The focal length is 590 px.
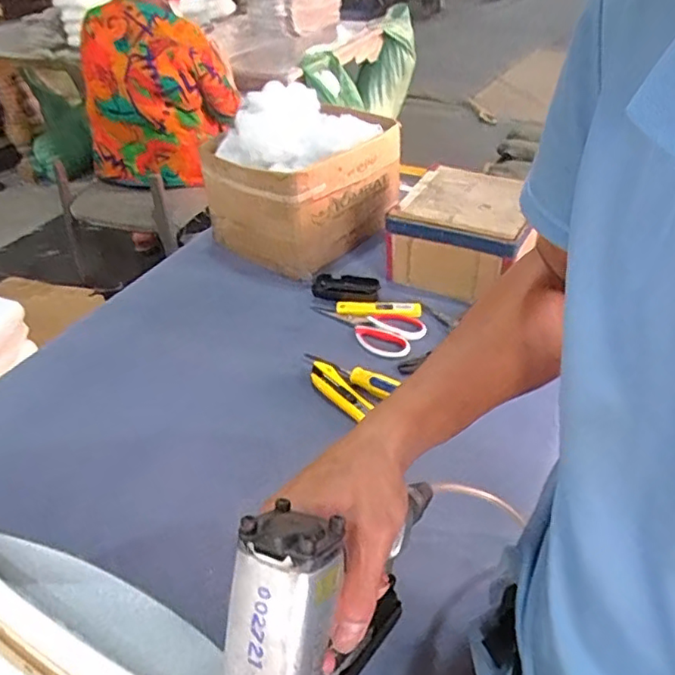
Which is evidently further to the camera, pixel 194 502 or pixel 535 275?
pixel 194 502

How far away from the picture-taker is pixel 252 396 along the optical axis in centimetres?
82.2

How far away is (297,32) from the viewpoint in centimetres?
247.5

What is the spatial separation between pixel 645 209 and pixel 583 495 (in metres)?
0.157

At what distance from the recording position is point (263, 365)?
870 millimetres

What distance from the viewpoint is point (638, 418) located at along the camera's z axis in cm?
27.6

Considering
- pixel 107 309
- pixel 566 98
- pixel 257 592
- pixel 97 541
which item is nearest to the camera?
pixel 257 592

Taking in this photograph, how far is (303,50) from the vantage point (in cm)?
248.2

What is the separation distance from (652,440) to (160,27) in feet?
6.283

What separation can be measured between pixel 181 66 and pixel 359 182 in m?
1.101

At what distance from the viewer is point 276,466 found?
725 millimetres

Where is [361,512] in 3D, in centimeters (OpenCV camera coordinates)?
(1.3, 9.3, 31.5)

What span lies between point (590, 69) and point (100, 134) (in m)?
2.090

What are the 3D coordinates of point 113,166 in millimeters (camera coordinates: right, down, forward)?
(-812, -618, 2147)

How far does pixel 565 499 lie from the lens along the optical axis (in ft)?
1.117

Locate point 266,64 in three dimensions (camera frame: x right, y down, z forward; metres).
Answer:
(-0.277, -1.067, 2.318)

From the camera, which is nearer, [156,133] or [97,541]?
[97,541]

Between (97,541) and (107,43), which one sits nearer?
(97,541)

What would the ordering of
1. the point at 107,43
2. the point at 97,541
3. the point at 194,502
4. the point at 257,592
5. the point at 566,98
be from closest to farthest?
the point at 257,592
the point at 566,98
the point at 97,541
the point at 194,502
the point at 107,43

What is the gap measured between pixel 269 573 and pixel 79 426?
62.6 centimetres

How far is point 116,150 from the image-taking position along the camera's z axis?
2084mm

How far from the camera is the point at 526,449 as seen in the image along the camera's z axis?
2.464ft

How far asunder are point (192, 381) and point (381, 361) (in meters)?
0.275
